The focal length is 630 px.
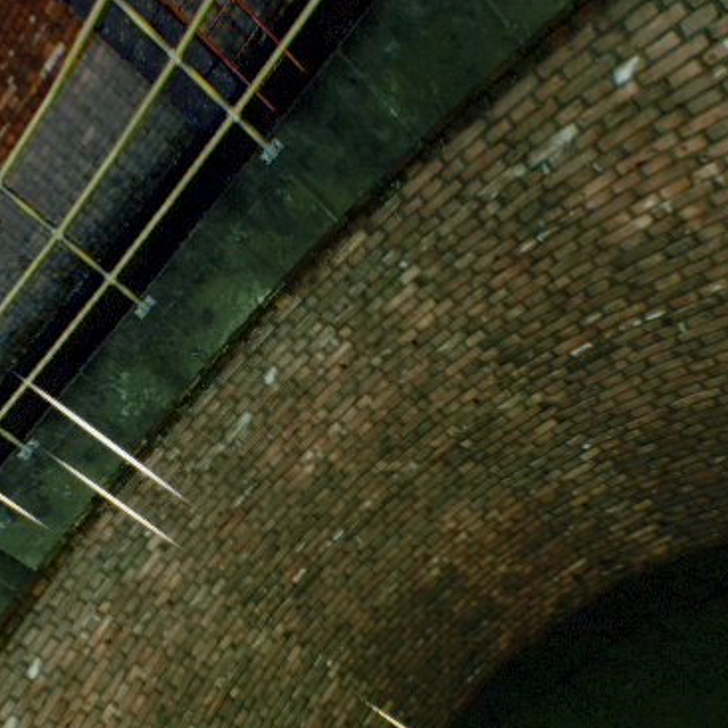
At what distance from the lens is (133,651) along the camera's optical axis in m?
5.02

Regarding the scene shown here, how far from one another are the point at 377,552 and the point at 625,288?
3.03 meters

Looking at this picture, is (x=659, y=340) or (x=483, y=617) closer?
(x=659, y=340)

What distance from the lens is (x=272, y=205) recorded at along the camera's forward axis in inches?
173

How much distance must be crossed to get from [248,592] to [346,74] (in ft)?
13.8

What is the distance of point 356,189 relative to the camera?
4252 mm

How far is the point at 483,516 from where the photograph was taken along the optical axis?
19.4 ft

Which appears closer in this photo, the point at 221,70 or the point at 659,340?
the point at 659,340

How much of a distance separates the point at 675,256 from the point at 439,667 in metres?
4.32

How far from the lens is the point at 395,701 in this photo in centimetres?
613

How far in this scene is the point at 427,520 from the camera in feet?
19.3

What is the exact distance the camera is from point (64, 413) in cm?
462

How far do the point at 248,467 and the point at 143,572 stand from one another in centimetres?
130

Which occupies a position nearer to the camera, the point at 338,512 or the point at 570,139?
the point at 570,139

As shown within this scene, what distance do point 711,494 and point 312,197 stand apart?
13.3 feet

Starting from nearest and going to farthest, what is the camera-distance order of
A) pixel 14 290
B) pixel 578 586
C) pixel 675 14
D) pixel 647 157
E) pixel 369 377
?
1. pixel 675 14
2. pixel 647 157
3. pixel 14 290
4. pixel 369 377
5. pixel 578 586

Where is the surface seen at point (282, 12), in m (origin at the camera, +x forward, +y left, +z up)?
(6.97, 0.90, 3.56)

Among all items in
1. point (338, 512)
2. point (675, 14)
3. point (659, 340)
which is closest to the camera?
point (675, 14)

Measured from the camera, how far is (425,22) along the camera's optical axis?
358 cm

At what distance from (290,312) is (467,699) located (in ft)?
14.5

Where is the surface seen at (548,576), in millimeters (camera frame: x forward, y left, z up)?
(6197, -1735, -2073)

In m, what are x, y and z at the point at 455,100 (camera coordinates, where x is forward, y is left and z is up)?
(3.79, -0.46, 1.41)

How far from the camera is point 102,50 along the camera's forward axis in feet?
23.4
